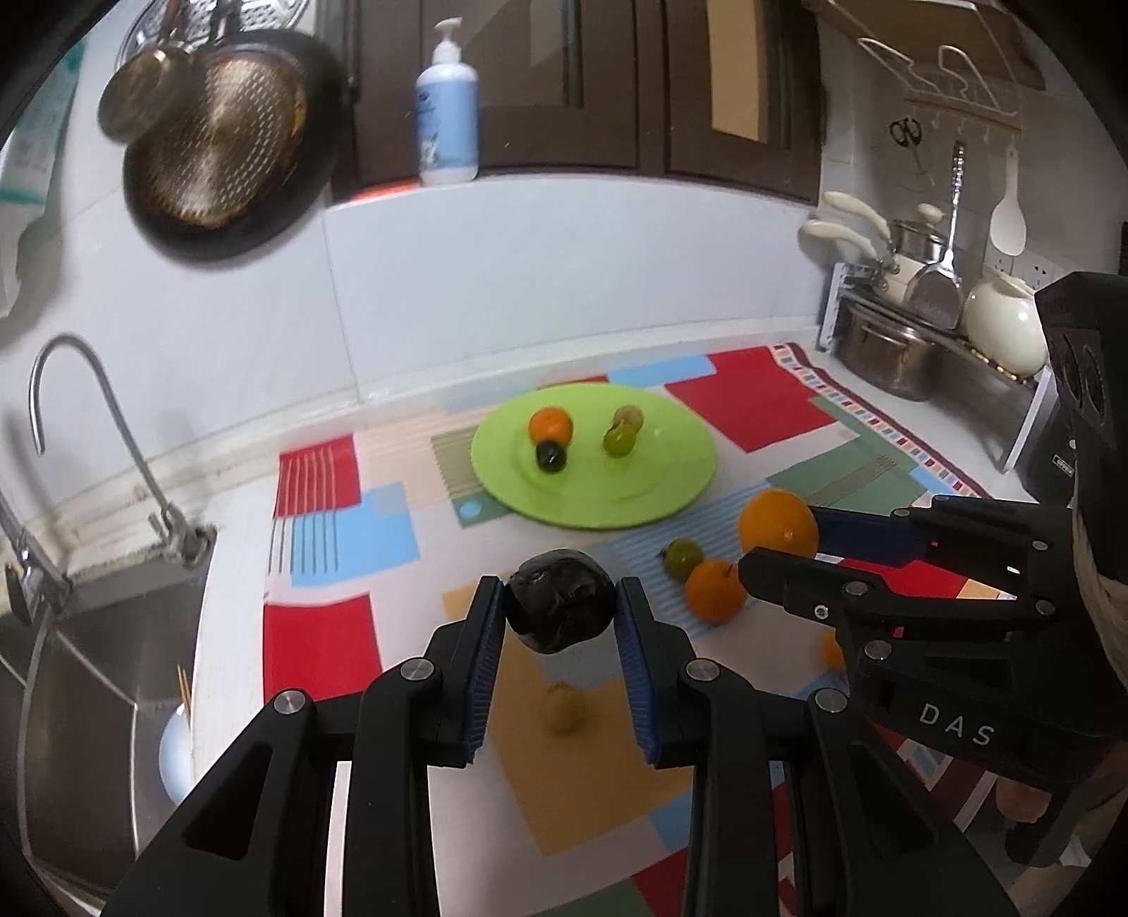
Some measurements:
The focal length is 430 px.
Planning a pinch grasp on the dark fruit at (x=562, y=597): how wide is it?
Close to 2.9 centimeters.
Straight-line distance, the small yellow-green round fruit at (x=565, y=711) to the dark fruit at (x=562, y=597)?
Just about 12.8 centimeters.
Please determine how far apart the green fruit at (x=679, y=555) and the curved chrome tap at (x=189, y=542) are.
Estimated: 44.4 centimeters.
